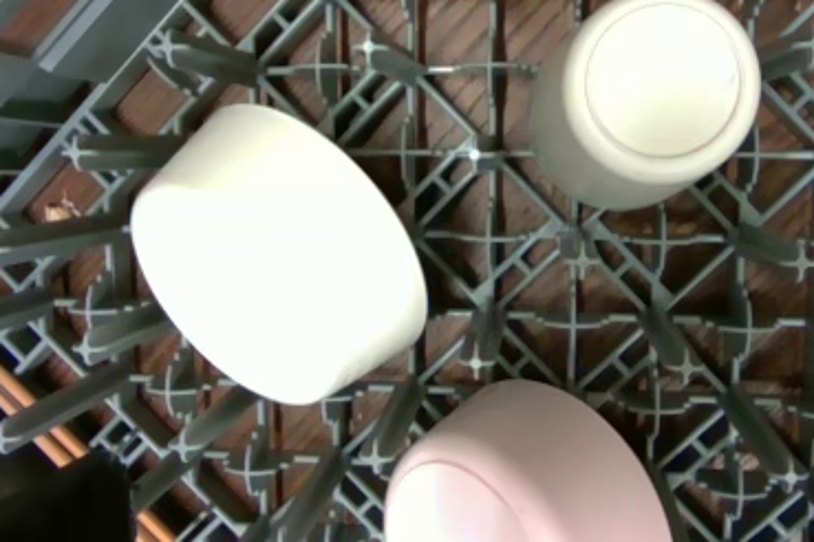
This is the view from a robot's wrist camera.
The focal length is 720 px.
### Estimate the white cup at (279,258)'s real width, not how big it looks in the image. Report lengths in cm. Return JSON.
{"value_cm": 10.2}

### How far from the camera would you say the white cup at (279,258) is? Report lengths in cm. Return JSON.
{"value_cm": 23.3}

